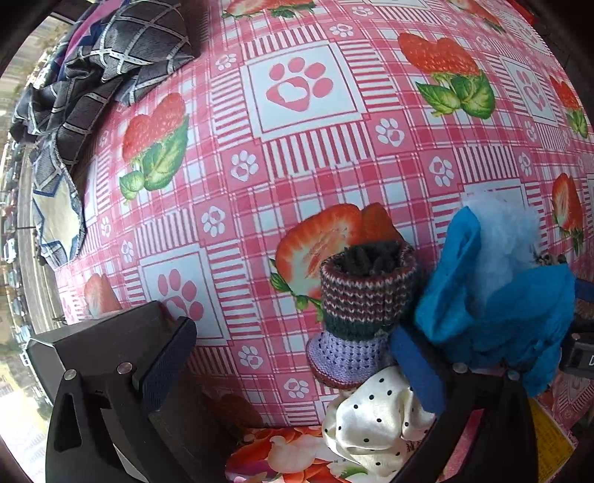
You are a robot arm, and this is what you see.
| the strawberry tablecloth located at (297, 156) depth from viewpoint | 4.9 inches |
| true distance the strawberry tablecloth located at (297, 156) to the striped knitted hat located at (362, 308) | 3.6 inches |
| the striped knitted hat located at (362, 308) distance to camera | 3.4 inches |
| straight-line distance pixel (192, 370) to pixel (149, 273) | 3.4 inches |
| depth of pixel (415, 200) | 4.5 inches |
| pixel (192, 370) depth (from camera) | 6.2 inches |
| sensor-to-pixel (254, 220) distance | 5.2 inches |
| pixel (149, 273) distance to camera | 6.0 inches |
